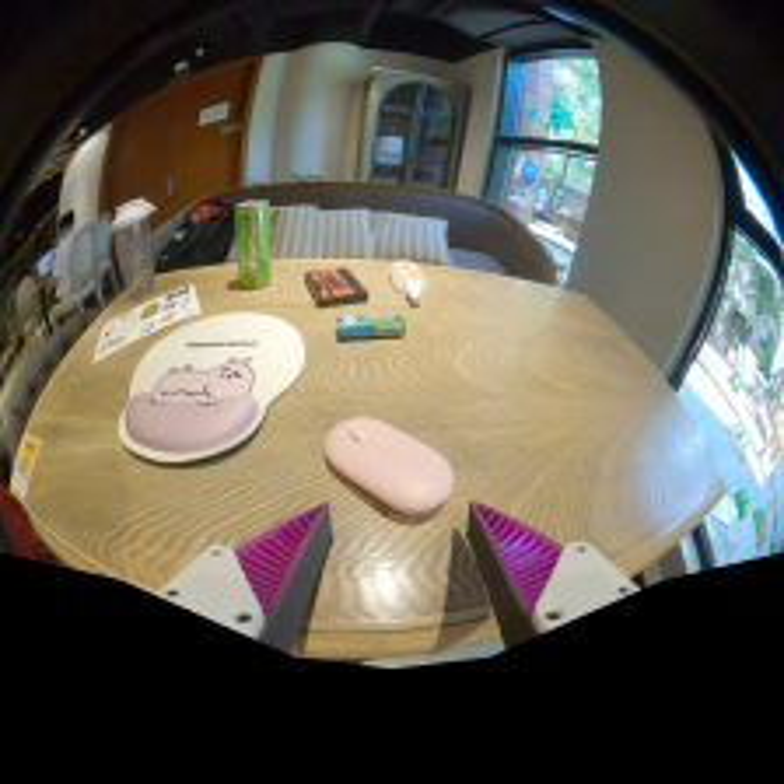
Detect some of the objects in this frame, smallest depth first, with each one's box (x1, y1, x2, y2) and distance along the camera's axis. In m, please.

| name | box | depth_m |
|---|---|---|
| pink computer mouse | [326, 416, 455, 514] | 0.221 |
| mouse pad | [119, 312, 304, 462] | 0.272 |
| blue green battery pack | [336, 315, 406, 340] | 0.355 |
| green can | [234, 200, 270, 290] | 0.373 |
| black backpack | [158, 210, 234, 273] | 1.036 |
| striped cushion | [273, 206, 326, 259] | 1.081 |
| striped cushion | [318, 210, 374, 259] | 1.125 |
| striped cushion | [371, 214, 452, 266] | 1.155 |

